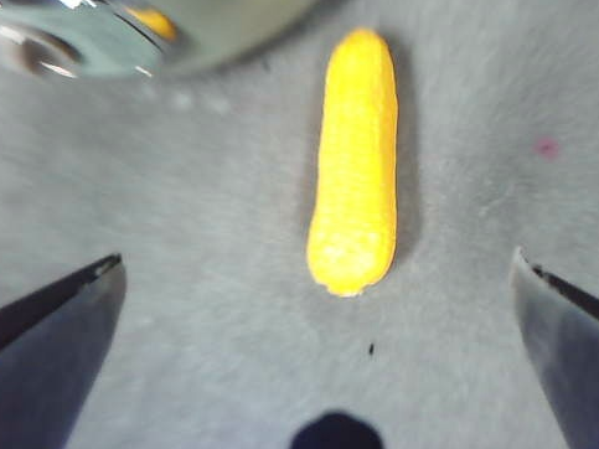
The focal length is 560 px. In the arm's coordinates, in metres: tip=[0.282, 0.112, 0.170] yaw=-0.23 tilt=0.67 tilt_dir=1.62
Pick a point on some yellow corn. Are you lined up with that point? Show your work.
Yellow corn: at (354, 222)
Where the gripper would land if it went straight down: (392, 295)
Offset right in the image ≈ -0.014 m
Offset up in the image ≈ 0.032 m
Image right, in the arm's axes = (cos(yaw), sin(yaw)) = (cos(-0.23), sin(-0.23)) = (0.974, -0.228)
Image up, in the arm's axes = (-sin(yaw), cos(yaw)) = (0.228, 0.974)
Move = offset right × image right + offset up × image up = -0.014 × (0.974, -0.228) + 0.032 × (0.228, 0.974) = (-0.006, 0.034) m
New position = tip + move = (0.282, 0.112) + (-0.006, 0.034) = (0.276, 0.146) m
Distance to move = √((-0.006)² + 0.034²) = 0.035 m
Lined up (within 0.02 m)? 0.035 ≥ 0.02, so no
